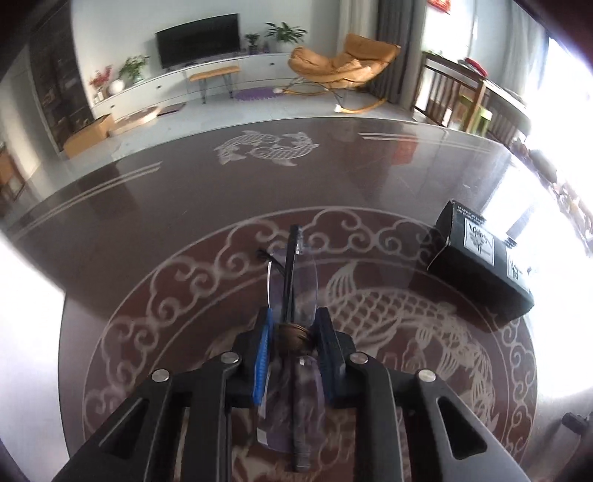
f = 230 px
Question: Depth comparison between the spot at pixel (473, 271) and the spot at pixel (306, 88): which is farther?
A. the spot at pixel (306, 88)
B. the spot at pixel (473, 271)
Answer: A

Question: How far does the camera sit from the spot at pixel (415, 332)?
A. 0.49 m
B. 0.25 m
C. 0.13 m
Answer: C

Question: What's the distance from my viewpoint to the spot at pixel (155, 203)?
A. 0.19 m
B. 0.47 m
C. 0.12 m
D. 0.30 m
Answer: A

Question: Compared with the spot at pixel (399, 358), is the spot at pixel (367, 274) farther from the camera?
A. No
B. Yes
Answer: B

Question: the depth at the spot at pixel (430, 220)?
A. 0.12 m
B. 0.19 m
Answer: B

